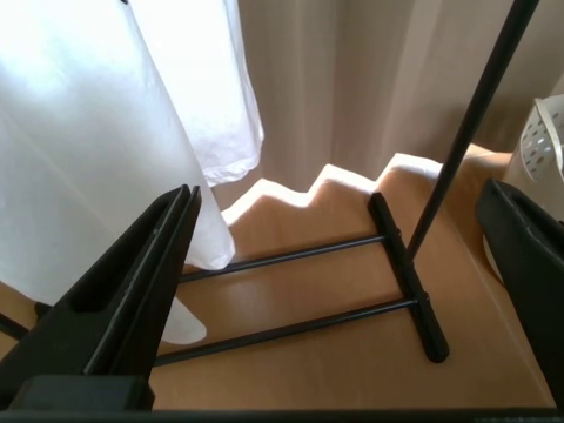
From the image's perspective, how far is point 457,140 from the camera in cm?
51.6

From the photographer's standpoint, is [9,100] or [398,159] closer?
[9,100]

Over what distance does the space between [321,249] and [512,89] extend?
0.59 meters

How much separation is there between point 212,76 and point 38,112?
236 mm

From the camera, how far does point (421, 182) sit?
1025mm

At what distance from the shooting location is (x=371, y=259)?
88.9cm

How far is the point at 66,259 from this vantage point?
0.858 feet

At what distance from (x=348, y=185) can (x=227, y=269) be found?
0.39 m

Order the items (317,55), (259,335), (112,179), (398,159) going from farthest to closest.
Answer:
(398,159)
(259,335)
(317,55)
(112,179)

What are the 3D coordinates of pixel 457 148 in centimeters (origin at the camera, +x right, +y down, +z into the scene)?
(24.9, -8.9, 52.5)

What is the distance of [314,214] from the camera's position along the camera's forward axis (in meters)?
0.98

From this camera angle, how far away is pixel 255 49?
629 mm

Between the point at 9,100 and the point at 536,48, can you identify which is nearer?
the point at 9,100

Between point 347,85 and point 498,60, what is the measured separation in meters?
0.40

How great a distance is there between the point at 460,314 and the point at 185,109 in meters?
0.69

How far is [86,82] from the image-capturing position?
261 millimetres

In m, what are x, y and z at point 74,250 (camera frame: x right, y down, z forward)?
(-0.141, 0.027, 0.275)

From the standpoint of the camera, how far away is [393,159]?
1.04 metres

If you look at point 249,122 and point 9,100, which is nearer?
point 9,100

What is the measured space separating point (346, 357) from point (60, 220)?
0.64m

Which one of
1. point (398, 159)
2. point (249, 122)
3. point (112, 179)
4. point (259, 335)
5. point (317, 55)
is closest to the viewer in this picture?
point (112, 179)

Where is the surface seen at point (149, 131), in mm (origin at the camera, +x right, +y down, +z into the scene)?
(-105, -65, 319)

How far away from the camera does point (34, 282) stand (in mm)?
244
